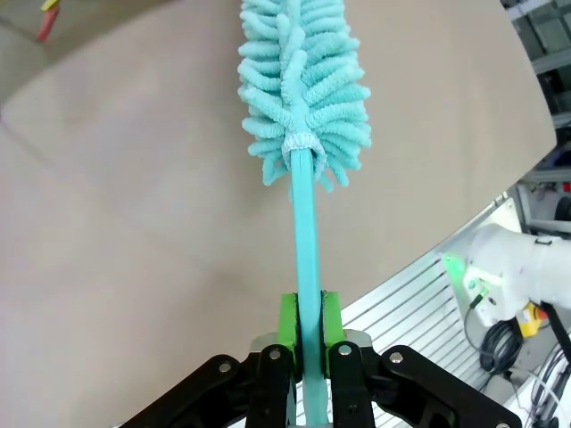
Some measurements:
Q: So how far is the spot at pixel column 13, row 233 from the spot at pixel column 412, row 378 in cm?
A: Somewhere around 39 cm.
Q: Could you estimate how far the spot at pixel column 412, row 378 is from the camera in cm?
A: Somewhere near 9 cm.
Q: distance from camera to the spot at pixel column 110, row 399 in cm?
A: Looks like 30 cm.
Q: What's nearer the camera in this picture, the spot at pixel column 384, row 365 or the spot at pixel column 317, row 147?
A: The spot at pixel column 384, row 365, I think.
